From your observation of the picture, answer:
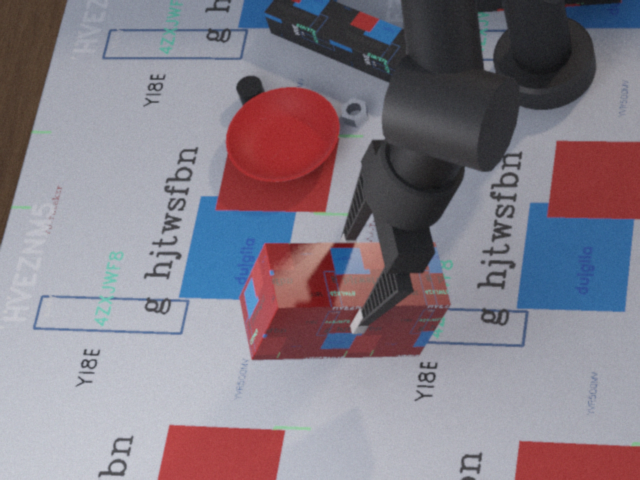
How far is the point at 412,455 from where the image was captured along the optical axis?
7.135 ft

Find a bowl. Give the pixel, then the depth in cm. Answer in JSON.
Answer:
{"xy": [282, 134], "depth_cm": 241.1}

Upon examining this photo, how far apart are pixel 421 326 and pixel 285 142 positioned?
372 millimetres

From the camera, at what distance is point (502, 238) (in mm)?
2290

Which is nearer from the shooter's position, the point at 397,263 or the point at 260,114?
the point at 397,263

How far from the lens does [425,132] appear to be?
1838mm

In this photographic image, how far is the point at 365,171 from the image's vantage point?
200.4 cm

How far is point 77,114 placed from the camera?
8.159 ft

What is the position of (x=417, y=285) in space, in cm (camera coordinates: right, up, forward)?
(8.9, -4.1, 208.4)

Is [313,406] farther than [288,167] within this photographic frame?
No

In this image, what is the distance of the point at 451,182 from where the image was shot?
1.92 meters

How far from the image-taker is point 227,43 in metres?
2.50

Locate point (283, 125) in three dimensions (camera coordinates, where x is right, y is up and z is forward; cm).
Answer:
(-3.8, 12.1, 241.8)

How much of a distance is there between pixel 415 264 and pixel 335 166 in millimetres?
442

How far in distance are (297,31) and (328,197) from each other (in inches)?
8.08

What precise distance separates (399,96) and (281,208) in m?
0.54

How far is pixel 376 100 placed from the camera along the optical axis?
2416 mm

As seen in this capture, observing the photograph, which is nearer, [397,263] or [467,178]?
[397,263]

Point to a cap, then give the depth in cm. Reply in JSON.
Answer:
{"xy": [249, 88], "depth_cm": 242.8}
